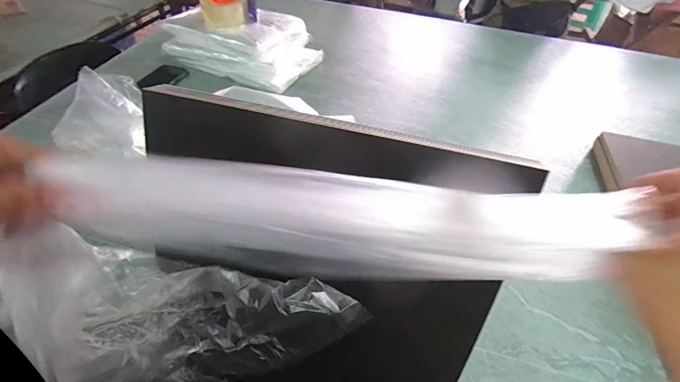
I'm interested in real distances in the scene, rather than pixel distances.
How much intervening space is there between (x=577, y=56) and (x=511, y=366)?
117.8 cm

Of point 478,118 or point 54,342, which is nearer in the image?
point 54,342

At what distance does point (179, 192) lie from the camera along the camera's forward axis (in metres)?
0.228

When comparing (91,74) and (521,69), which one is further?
(521,69)

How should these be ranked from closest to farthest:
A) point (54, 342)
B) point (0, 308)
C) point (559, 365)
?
point (0, 308)
point (54, 342)
point (559, 365)

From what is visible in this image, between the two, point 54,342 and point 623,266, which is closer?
point 623,266

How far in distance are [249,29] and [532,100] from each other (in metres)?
0.814

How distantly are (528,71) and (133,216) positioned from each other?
125.9cm

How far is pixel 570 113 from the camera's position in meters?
0.976

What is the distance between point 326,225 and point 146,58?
3.802 feet

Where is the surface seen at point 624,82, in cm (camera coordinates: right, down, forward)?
(89.5, -34.0, 110.4)

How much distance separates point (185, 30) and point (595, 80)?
4.175 feet

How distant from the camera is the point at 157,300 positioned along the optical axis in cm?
38.1

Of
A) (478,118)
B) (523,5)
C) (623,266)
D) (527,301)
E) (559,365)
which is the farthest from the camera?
(523,5)

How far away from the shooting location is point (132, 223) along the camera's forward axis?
9.62 inches

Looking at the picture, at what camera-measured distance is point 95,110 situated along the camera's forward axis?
25.86 inches

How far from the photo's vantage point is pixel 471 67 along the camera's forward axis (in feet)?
3.560

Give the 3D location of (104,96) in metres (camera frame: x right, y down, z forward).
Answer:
(-0.433, -0.174, 0.646)

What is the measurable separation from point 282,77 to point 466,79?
52.2 centimetres

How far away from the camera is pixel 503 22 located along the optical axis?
1.721 meters

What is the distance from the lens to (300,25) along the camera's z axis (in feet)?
3.316

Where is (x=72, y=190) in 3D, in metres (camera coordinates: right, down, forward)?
(-0.181, 0.000, 0.237)

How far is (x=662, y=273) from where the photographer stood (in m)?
0.186
